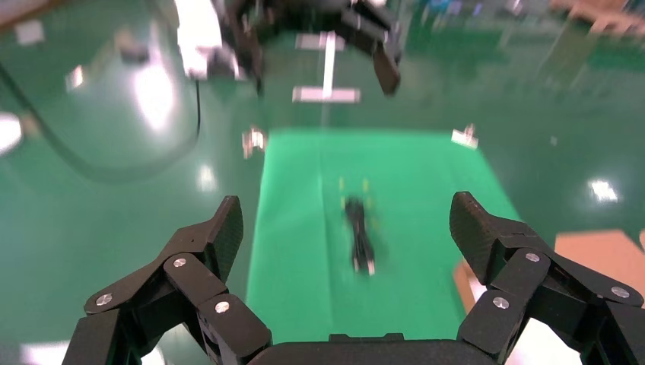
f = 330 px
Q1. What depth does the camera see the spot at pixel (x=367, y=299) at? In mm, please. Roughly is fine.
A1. 558 mm.

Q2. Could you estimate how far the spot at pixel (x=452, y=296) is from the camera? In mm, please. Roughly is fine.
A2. Looks like 575 mm.

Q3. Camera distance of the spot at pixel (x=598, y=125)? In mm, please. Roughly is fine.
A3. The depth is 996 mm.

